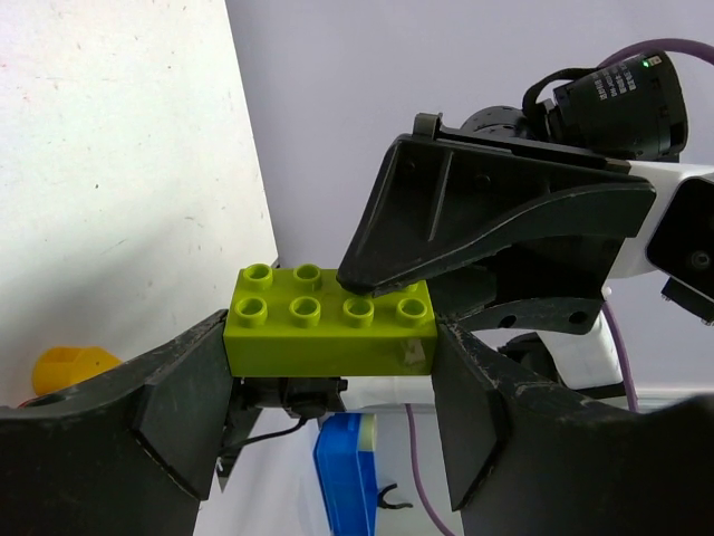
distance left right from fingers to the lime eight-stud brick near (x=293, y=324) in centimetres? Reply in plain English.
Something like 1.0 centimetres to the left.
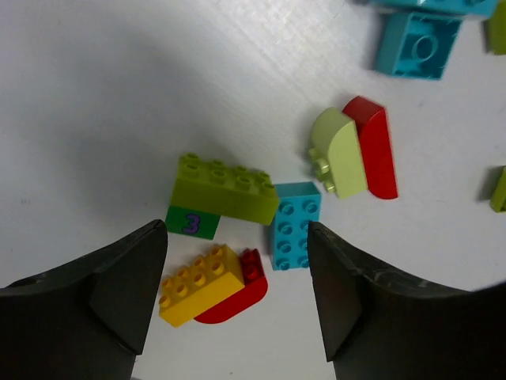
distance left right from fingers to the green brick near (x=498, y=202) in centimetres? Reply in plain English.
Something like 20.4 centimetres to the right.
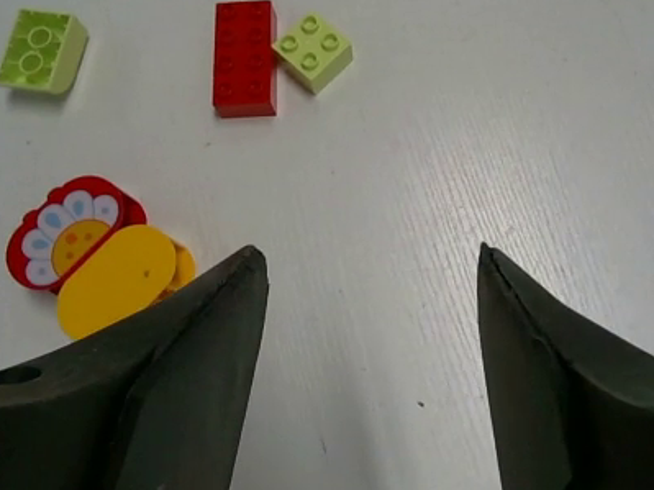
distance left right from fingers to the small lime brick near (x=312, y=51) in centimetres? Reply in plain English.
Something like 4.2 centimetres to the left.
